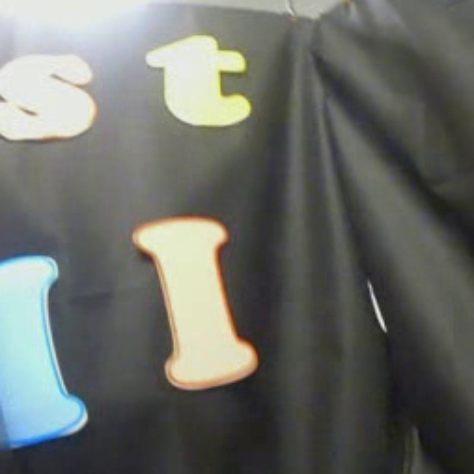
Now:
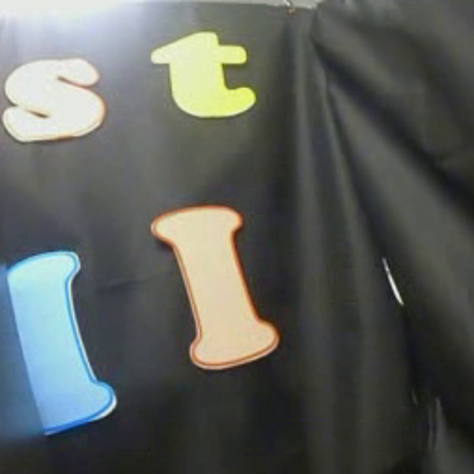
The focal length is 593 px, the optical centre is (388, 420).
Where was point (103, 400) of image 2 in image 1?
[73, 414]
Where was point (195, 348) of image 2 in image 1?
[170, 365]
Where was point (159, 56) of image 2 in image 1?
[154, 59]
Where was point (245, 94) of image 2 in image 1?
[240, 103]
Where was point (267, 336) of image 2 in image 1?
[246, 357]
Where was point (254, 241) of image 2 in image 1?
[238, 257]
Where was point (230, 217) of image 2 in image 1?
[215, 231]
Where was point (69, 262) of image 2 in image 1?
[47, 269]
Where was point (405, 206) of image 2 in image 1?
[395, 228]
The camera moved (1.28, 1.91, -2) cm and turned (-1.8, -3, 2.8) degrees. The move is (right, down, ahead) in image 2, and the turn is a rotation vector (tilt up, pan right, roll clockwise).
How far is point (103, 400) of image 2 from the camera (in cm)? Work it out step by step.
In image 1: (73, 414)
Lens distortion: too large to triangulate
Depth by eye ~ 79.1 cm
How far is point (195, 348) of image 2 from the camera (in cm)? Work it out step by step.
In image 1: (170, 365)
Lens distortion: too large to triangulate
Depth by eye ~ 89.7 cm
